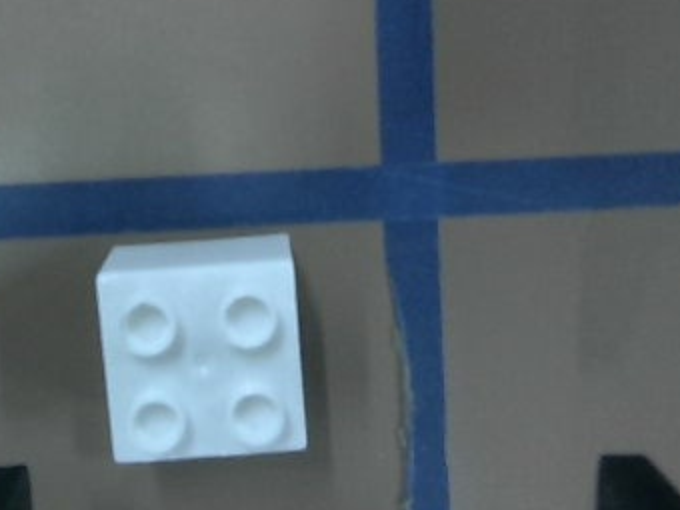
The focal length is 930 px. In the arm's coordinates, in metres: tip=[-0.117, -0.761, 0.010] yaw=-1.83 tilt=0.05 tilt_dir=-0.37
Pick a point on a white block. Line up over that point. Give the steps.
White block: at (201, 337)
Spot straight below the gripper: (301, 448)
Error right in the picture ~ -0.018 m
Error up in the picture ~ 0.028 m
Picture right, in the arm's axes = (cos(yaw), sin(yaw)) = (cos(-1.83), sin(-1.83)) = (-0.256, -0.967)
Picture up, in the arm's axes = (-sin(yaw), cos(yaw)) = (0.967, -0.256)
Move = error right * picture right + error up * picture up = -0.018 * (-0.256, -0.967) + 0.028 * (0.967, -0.256) = (0.032, 0.010) m
Goal = tip + move = (-0.117, -0.761) + (0.032, 0.010) = (-0.085, -0.751) m
Length of the move = sqrt(0.032**2 + 0.010**2) = 0.034 m
Already lined up (within 0.02 m)? 0.034 >= 0.02, so no
